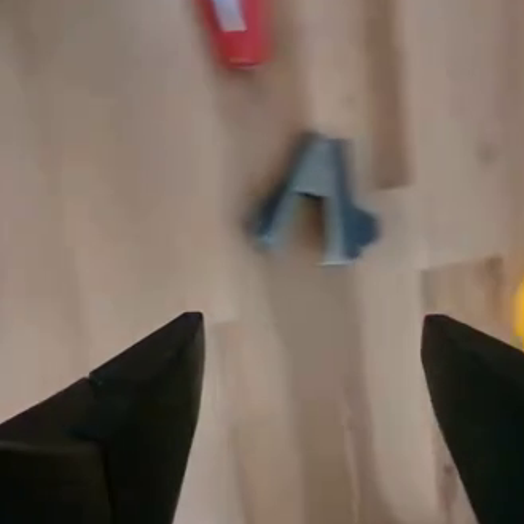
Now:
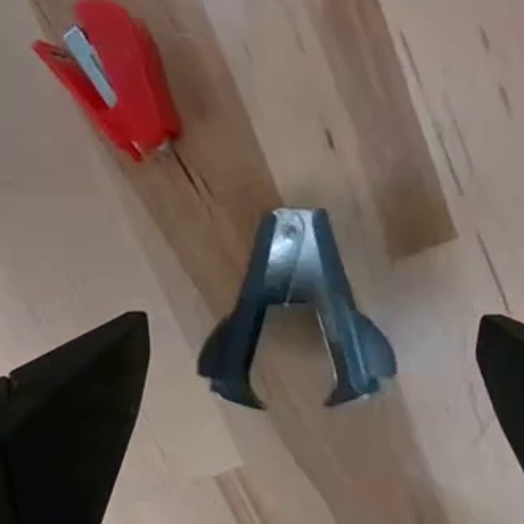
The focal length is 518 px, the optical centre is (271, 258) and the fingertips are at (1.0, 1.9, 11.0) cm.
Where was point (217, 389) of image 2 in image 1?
[249, 242]
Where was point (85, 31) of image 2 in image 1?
out of view
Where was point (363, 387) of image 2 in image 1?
[341, 260]
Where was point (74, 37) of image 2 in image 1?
out of view
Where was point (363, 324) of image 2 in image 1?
[353, 216]
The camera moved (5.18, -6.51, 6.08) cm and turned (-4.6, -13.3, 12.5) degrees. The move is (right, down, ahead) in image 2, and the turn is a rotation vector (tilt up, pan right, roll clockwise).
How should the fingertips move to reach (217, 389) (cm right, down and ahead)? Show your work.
Match in image 1: (249, 242)
Lens distortion: small
Corrected for the turn = (249, 242) rotated by (4.6, 13.3, -12.5) degrees = (362, 192)
Disparity in y = 192 − 389 = -197 px
Pixels from centre = 192 − 258 = -66 px
Depth = (focal length × move down − pixels from centre × move ahead) / disparity = (518 × (-6.51) − (-66) × 6.08) / (-197) = (-3372.18 − (-401.28)) / (-197) = -2970.9 / (-197) = 15.1 cm
Right of the camera = (x − centre x) × depth / focal length = (217 − 271) × 15.1 / 518 = -1.6 cm
Down from the camera = (y − centre y) × depth / focal length = (389 − 258) × 15.1 / 518 = 3.8 cm
From the fingertips = (right, down, depth) − fingertips = (-1.6, 3.8, 15.1) − (1.0, 1.9, 11.0) = (-2.6, 1.9, 4.1) cm
Between the fingers? no
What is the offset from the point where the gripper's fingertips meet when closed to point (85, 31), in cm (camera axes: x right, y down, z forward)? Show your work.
Match in image 1: out of view, so can't triangulate
Depth ≈ 13.1 cm
Right of the camera = (x − centre x) × depth / focal length = (85 − 271) × 13.1 / 518 = -4.7 cm
Down from the camera = (y − centre y) × depth / focal length = (31 − 258) × 13.1 / 518 = -5.7 cm
From the fingertips = (right, down, depth) − fingertips = (-4.7, -5.7, 13.1) − (1.0, 1.9, 11.0) = (-5.7, -7.6, 2.1) cm
Between the fingers? no
